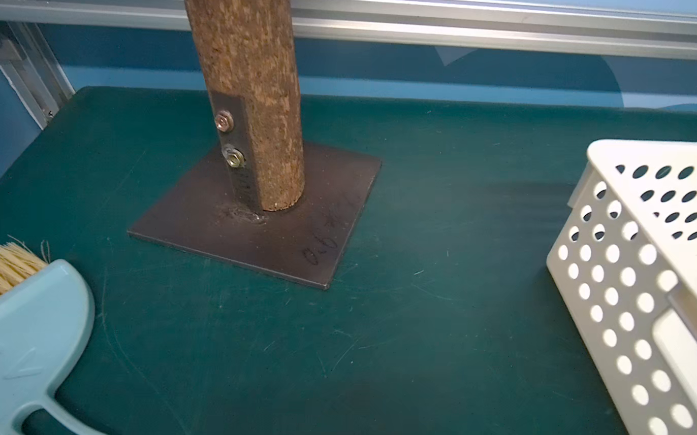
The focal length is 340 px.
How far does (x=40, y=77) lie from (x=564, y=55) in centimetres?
52.5

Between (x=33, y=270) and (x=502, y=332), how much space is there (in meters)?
0.27

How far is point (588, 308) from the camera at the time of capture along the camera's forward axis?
17.6 cm

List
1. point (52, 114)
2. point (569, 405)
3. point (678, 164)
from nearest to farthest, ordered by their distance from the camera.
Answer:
point (569, 405) < point (678, 164) < point (52, 114)

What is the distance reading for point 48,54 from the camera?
1.265 ft

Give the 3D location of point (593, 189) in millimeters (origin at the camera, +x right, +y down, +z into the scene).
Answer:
(129, -13, 171)

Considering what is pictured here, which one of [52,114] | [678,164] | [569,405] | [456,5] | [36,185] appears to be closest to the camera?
[569,405]

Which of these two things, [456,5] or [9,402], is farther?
[456,5]

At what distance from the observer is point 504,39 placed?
1.057ft

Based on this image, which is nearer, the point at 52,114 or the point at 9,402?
the point at 9,402

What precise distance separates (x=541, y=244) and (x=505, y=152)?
0.11 meters

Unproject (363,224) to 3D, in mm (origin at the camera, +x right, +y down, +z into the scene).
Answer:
(12, 7, 250)

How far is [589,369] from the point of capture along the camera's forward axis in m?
0.17

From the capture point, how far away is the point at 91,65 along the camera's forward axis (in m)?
0.40

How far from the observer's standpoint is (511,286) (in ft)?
0.69

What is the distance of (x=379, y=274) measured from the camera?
218 millimetres

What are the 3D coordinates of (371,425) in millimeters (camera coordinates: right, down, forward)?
(11, 95, 153)

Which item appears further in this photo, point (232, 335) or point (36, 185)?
point (36, 185)

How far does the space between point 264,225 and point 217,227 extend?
0.103 feet

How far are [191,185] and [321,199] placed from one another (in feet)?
0.32

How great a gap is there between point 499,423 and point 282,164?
0.19 meters

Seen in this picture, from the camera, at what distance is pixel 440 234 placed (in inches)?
9.64

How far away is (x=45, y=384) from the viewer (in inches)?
6.57
